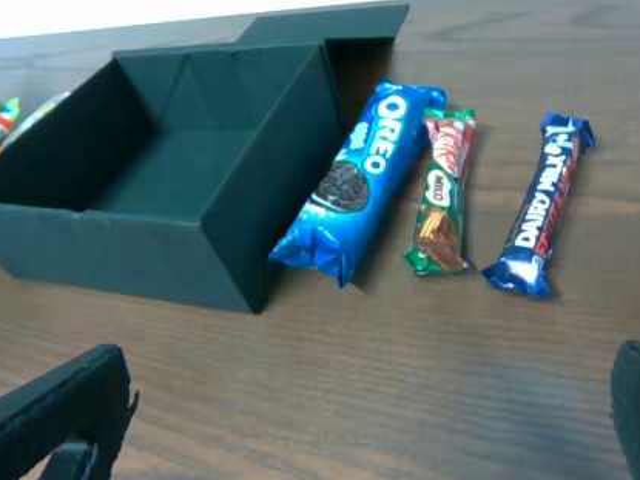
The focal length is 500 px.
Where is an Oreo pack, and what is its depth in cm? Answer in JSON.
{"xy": [324, 241], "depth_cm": 27.3}
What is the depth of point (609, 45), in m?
0.427
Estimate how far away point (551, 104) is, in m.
0.384
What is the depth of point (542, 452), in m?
0.209
